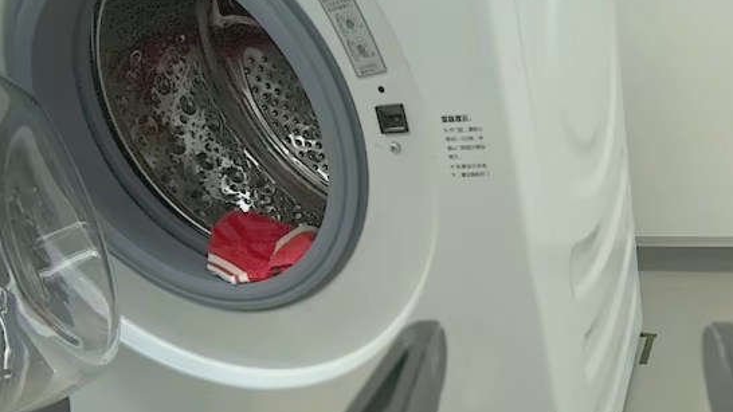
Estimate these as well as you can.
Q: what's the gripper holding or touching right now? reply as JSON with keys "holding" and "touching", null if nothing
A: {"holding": null, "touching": null}
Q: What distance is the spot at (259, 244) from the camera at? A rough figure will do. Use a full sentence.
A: In camera coordinates, the spot at (259, 244) has a depth of 69 cm.
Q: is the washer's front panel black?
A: No, the washer's front panel is white.
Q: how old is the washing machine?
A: can't tell from the photo
